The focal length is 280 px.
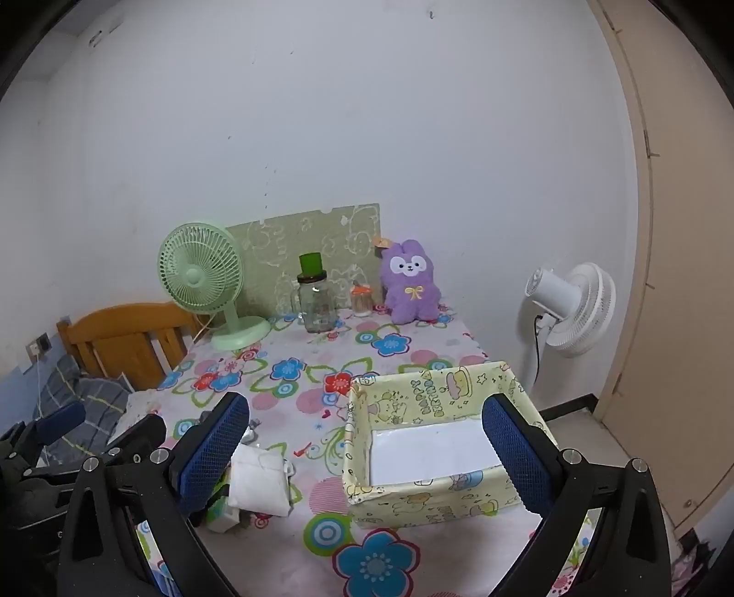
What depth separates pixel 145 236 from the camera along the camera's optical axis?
677 millimetres

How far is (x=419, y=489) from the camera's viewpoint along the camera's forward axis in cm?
19.0

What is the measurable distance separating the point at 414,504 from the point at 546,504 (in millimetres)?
182

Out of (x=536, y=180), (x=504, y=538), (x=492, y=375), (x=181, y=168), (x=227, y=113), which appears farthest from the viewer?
(x=536, y=180)

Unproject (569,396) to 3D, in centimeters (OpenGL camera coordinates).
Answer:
(98.1, -38.8, -105.5)

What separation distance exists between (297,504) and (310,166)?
0.72 metres

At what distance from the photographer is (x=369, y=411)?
34.2cm

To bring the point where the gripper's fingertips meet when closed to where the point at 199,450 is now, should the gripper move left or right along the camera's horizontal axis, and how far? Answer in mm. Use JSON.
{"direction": "left", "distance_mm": 51}

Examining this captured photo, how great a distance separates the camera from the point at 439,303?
758mm

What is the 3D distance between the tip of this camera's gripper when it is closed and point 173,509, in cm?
9.8

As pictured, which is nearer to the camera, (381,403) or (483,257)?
(381,403)

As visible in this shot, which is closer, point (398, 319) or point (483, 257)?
point (398, 319)

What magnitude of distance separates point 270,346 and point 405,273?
0.36 meters

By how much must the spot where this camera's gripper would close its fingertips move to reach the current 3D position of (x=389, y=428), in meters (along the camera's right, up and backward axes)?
(0.031, -0.112, -0.222)

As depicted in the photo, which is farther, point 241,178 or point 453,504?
point 241,178

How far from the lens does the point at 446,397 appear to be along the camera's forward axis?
333mm

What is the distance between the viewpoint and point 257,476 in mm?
264

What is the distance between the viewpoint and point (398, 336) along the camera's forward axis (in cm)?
61.6

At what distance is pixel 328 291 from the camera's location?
0.67m

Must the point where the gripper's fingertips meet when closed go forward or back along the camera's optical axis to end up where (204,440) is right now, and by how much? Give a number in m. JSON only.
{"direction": "back", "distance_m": 0.058}

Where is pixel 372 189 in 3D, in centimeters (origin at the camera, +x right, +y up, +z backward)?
(1.9, 32.7, -68.7)

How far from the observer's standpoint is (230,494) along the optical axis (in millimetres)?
232

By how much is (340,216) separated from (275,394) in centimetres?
47.7

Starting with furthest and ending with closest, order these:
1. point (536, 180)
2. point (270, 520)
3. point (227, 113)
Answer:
1. point (536, 180)
2. point (227, 113)
3. point (270, 520)

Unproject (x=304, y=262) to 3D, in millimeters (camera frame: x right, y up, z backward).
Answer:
(-138, 120, -631)

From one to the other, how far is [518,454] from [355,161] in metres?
0.73

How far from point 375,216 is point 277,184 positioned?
27.9 centimetres
